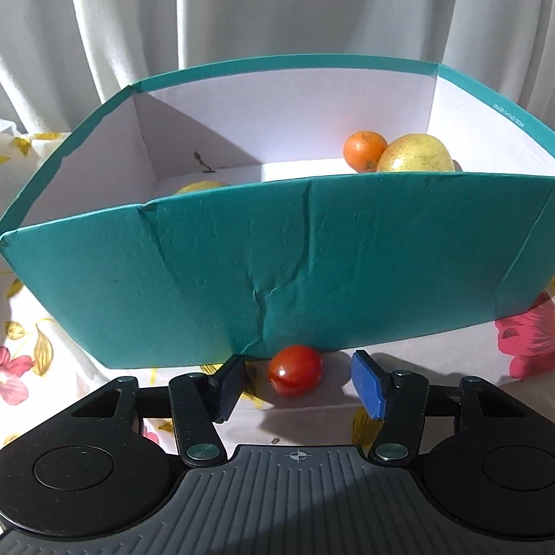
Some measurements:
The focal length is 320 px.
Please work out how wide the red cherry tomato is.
0.025 metres

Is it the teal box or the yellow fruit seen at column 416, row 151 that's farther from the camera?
the yellow fruit

